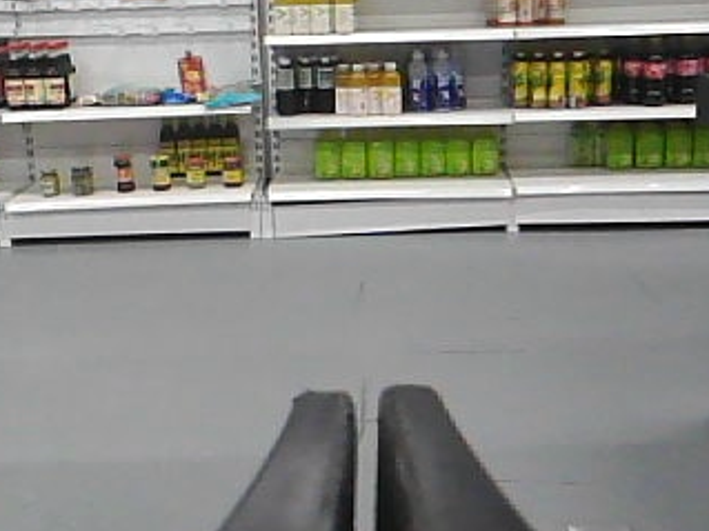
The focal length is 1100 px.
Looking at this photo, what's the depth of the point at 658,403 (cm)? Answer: Roughly 248.7 cm from the viewpoint.
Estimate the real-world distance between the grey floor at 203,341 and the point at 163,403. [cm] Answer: Looks like 40.9 cm.
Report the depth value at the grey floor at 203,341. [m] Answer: The grey floor at 203,341 sits about 2.964 m away.
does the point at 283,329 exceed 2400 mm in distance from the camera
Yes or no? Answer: yes
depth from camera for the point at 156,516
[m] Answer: About 2.074 m.
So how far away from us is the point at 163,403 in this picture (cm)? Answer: 257.4 cm from the camera.
